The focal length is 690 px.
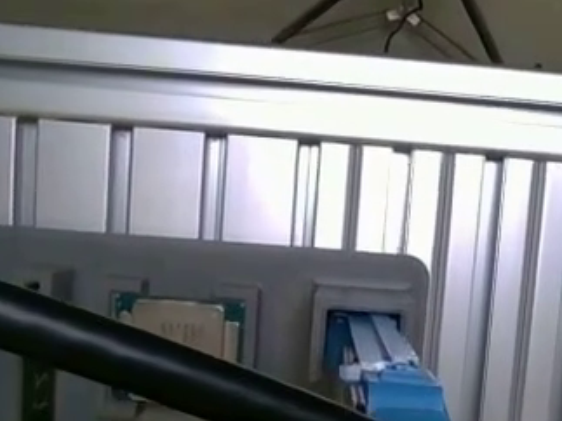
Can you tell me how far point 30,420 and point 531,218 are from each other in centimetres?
22.0

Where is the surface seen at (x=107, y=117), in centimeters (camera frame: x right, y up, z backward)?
(-7.2, 3.8, -30.3)

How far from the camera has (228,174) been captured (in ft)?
0.977

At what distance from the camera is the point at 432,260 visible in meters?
0.291

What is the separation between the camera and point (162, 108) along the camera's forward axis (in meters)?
0.301

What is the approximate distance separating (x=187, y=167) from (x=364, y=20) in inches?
32.31

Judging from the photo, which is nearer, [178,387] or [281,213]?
[178,387]

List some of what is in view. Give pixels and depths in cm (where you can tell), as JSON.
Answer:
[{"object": "black cable", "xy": [160, 369]}, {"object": "chip", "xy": [178, 324], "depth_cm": 27.6}]

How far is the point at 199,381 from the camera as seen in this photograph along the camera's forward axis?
0.246 ft

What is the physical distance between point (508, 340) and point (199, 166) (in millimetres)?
153

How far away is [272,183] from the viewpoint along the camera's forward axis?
0.974 ft

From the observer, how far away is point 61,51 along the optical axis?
0.996 ft

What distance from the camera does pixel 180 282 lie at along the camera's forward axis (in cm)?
28.6

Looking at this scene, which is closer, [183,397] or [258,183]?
[183,397]

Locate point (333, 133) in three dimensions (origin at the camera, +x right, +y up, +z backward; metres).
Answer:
(0.023, 0.032, -0.295)

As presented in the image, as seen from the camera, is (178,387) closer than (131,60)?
Yes

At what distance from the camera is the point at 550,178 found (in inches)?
11.37

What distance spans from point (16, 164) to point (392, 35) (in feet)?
2.683
